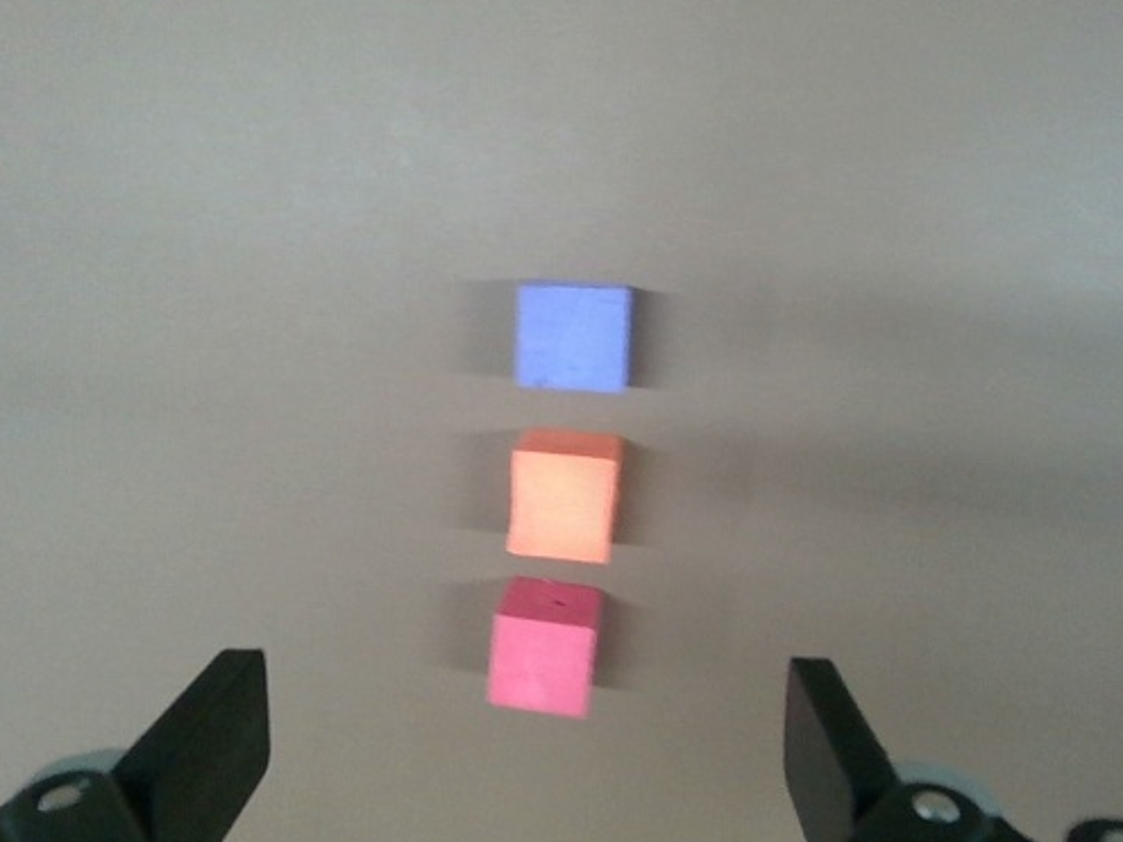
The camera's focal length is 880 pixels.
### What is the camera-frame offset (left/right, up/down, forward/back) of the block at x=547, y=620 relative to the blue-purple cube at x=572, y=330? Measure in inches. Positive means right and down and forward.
[-0.6, 6.8, 1.2]

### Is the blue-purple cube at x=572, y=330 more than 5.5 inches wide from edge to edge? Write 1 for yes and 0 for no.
0

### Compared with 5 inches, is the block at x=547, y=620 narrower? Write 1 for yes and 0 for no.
1

